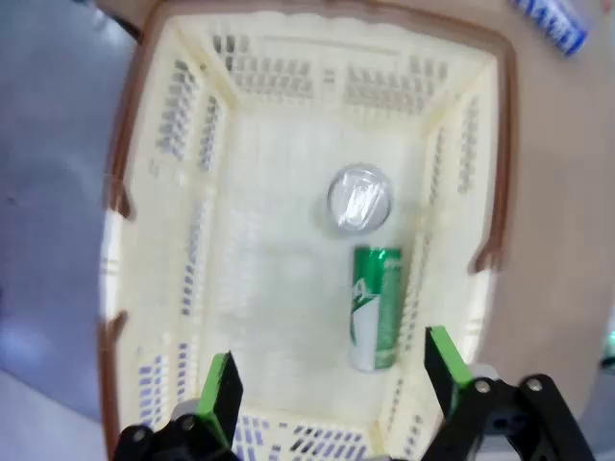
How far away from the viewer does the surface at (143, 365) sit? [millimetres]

246 millimeters

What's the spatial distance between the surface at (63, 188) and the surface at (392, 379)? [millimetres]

1610 millimeters

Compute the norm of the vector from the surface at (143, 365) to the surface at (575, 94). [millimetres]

618 millimeters

